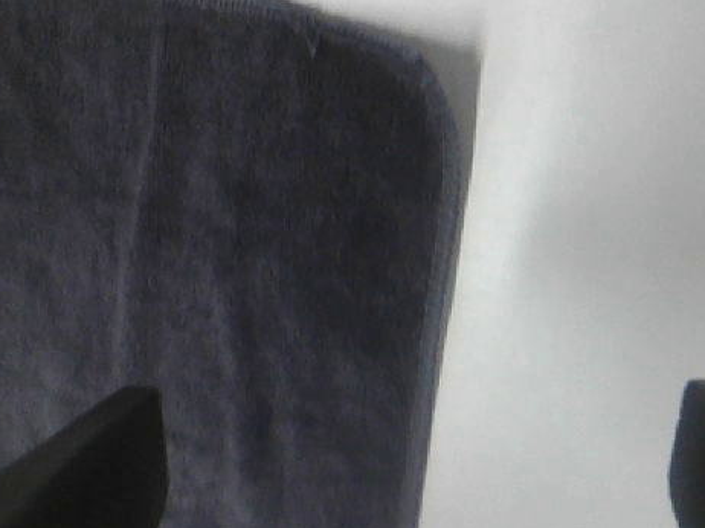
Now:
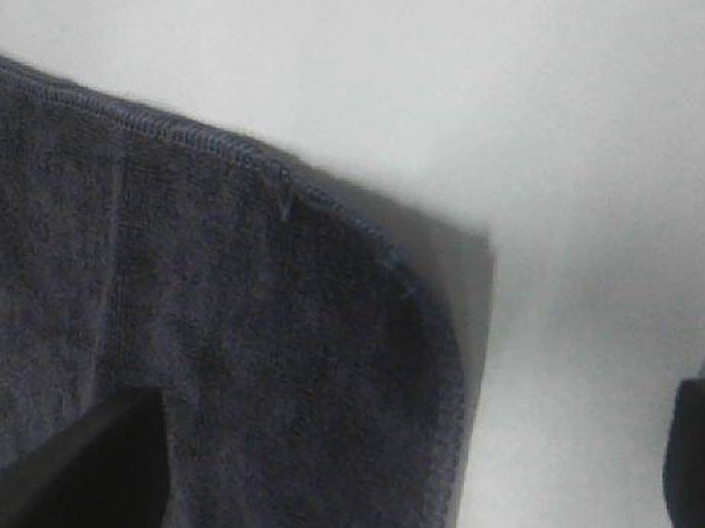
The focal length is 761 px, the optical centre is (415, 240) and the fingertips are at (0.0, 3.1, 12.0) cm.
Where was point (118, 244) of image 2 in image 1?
[159, 100]
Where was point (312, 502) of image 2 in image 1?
[338, 288]
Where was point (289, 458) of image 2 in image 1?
[318, 256]
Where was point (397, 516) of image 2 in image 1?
[410, 281]
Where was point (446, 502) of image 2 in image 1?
[448, 260]
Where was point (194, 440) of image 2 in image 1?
[232, 259]
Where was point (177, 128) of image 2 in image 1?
out of view
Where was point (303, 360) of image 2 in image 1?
[329, 172]
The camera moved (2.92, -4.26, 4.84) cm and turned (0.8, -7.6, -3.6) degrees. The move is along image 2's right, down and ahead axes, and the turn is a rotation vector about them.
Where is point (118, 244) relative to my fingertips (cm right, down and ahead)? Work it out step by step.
Match in image 1: (159, 100)
Lens distortion: small
Corrected for the turn = (159, 100) rotated by (-0.8, 7.6, 3.6) degrees = (276, 103)
Parallax in x = 276 - 118 = 158 px
Pixels from centre = 276 - 415 = -139 px
Depth = (focal length * move right - pixels from centre * move ahead) / parallax = (761 * 2.92 - (-139) * 4.84) / 158 = (2222.12 - (-672.76)) / 158 = 2894.88 / 158 = 18.3 cm
Right of the camera = (x - centre x) * depth / focal length = (118 - 415) * 18.3 / 761 = -7.1 cm
Down from the camera = (y - centre y) * depth / focal length = (244 - 240) * 18.3 / 761 = 0.1 cm
Offset = (right, down, depth) - fingertips = (-7.1, 0.1, 18.3) - (0.0, 3.1, 12.0) = (-7.1, -3.0, 6.3) cm
Would closing now pinch that exact spot? no
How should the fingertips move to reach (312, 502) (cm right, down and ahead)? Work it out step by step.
Match in image 1: (338, 288)
Lens distortion: small
Corrected for the turn = (338, 288) rotated by (-0.8, 7.6, 3.6) degrees = (436, 297)
Parallax in y = 297 - 502 = -205 px
Pixels from centre = 297 - 240 = 57 px
Depth = (focal length * move down - pixels from centre * move ahead) / parallax = (761 * (-4.26) - 57 * 4.84) / (-205) = (-3241.86 - 275.88) / (-205) = -3517.74 / (-205) = 17.2 cm
Right of the camera = (x - centre x) * depth / focal length = (312 - 415) * 17.2 / 761 = -2.3 cm
Down from the camera = (y - centre y) * depth / focal length = (502 - 240) * 17.2 / 761 = 5.9 cm
Offset = (right, down, depth) - fingertips = (-2.3, 5.9, 17.2) - (0.0, 3.1, 12.0) = (-2.3, 2.8, 5.2) cm
Would closing now pinch that exact spot? no
